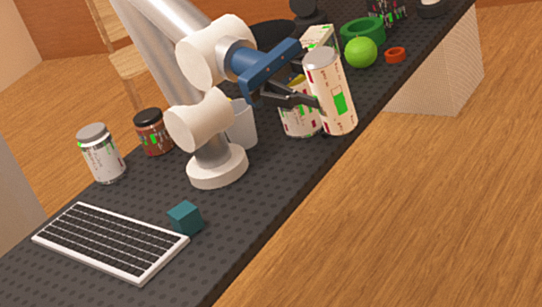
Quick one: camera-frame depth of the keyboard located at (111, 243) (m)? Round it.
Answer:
1.3m
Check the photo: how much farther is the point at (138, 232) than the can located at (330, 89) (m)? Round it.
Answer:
0.3m
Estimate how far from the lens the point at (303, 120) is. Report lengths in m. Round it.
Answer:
1.4m
